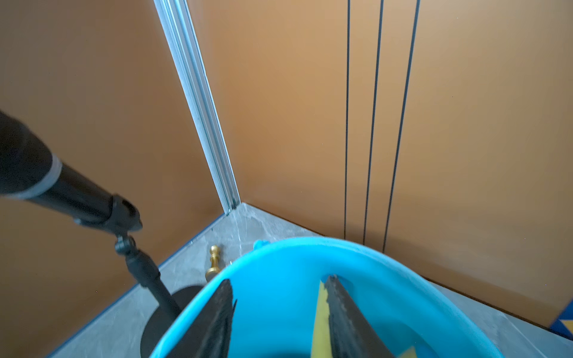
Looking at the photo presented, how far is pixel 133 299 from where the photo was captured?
1.210 feet

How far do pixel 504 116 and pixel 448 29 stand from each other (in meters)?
0.102

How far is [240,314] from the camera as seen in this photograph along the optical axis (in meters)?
0.177

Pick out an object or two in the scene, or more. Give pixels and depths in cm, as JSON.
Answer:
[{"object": "black microphone stand", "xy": [136, 263], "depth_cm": 23.9}, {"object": "light-blue bucket", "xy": [309, 248], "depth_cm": 18.9}]

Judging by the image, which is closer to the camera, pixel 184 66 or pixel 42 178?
pixel 42 178

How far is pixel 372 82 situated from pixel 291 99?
132 millimetres

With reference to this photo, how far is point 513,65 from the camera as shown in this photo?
0.189 m

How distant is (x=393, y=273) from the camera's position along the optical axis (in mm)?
154

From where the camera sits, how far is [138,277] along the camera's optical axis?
9.67 inches

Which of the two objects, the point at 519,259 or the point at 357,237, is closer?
the point at 519,259

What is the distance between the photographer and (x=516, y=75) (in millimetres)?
191

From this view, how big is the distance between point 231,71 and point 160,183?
27.2 cm

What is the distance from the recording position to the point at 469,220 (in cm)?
26.7

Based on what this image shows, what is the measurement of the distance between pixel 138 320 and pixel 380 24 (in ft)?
1.764

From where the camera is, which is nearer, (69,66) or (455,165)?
(455,165)

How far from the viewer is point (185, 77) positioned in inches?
17.12

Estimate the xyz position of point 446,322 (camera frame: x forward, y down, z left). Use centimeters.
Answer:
(12.6, 8.7, -10.5)

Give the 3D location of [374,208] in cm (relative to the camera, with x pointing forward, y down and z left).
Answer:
(34.5, 5.5, -16.1)
